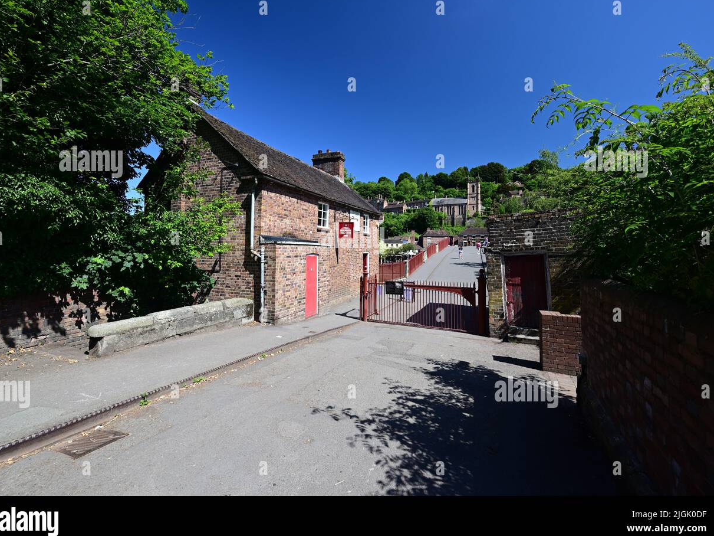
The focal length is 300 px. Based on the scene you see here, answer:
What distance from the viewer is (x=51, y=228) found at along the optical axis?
6422 mm

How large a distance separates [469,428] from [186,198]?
37.7ft

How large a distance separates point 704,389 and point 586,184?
11.0 ft

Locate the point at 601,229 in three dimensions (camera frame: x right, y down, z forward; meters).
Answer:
(2.69, -0.43, 3.36)

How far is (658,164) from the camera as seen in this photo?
215cm

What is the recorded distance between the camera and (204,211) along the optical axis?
387 inches

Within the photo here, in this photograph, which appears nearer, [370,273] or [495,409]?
[495,409]

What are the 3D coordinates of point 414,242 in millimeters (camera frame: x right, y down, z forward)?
(10560, -4854, 56374)

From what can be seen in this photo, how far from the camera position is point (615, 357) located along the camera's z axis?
345 centimetres

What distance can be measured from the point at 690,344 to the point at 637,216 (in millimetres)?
1024

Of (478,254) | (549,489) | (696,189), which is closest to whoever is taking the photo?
(696,189)

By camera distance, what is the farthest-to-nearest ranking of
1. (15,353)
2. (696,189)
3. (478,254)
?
(478,254)
(15,353)
(696,189)

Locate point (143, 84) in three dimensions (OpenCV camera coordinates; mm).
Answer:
(-5734, -4908, 7903)

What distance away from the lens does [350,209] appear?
58.1 feet

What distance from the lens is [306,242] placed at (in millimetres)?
12776

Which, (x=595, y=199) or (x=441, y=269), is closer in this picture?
(x=595, y=199)

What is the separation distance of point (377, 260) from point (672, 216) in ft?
63.2

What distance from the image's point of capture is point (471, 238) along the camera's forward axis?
64.2 m

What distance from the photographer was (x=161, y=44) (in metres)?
7.87

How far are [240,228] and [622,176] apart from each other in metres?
10.8

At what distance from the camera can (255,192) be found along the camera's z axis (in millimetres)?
10884

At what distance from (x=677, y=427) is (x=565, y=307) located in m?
7.12

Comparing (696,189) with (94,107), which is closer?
(696,189)
